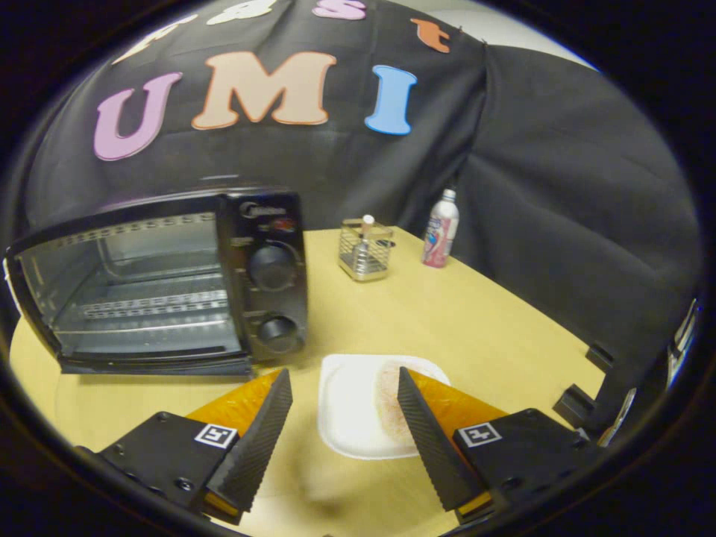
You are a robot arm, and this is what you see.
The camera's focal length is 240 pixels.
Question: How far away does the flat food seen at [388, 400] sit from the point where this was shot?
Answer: The flat food seen at [388, 400] has a depth from the camera of 20.9 centimetres.

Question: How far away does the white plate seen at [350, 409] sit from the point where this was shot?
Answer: The white plate seen at [350, 409] has a depth from the camera of 19.4 centimetres.

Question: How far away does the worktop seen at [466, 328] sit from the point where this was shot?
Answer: The worktop seen at [466, 328] has a depth from the camera of 34.1 centimetres.

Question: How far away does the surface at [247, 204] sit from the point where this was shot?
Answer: The surface at [247, 204] has a depth from the camera of 15.1 centimetres.

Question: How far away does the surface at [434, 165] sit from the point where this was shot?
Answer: The surface at [434, 165] has a depth from the camera of 77.0 centimetres.

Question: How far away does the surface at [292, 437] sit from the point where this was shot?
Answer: The surface at [292, 437] has a depth from the camera of 15.9 centimetres.

